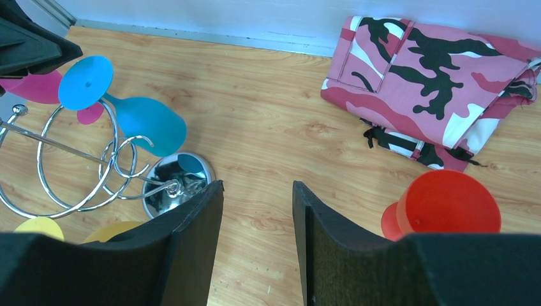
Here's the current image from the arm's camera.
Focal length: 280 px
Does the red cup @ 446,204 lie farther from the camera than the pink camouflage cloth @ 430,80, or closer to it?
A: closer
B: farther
A: closer
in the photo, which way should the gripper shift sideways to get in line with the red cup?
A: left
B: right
B: right
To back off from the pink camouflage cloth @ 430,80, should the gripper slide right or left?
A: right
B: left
B: left
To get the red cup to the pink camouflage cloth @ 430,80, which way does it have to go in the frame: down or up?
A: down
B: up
B: up
